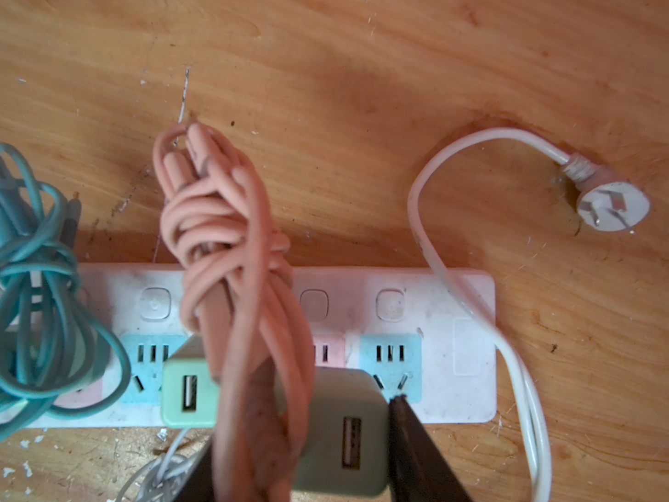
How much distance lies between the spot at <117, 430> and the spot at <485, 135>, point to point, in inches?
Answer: 11.4
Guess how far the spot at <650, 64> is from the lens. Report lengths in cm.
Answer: 22.6
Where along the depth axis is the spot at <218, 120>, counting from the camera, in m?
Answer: 0.193
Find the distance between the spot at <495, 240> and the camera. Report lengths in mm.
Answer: 212
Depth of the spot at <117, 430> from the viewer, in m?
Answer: 0.186
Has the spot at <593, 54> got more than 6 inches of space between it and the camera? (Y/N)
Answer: Y
